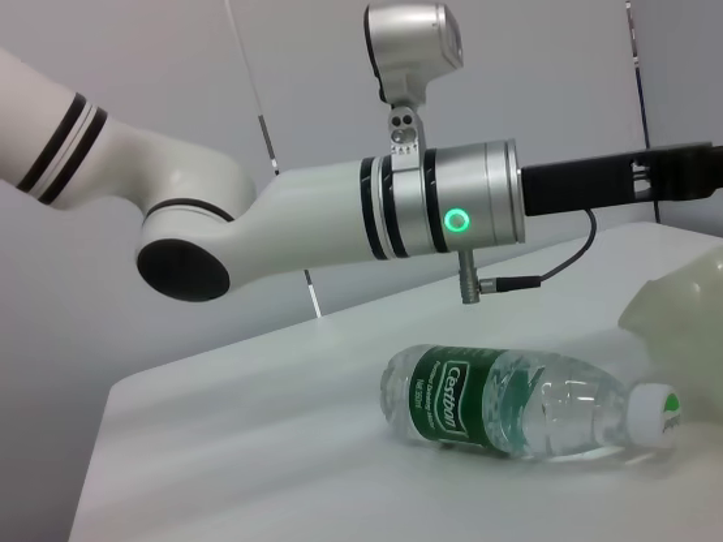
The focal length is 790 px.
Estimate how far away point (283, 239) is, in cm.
42.6
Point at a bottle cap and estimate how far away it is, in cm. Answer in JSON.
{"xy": [653, 417], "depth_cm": 39.7}
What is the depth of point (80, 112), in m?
0.443
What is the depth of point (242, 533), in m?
0.452
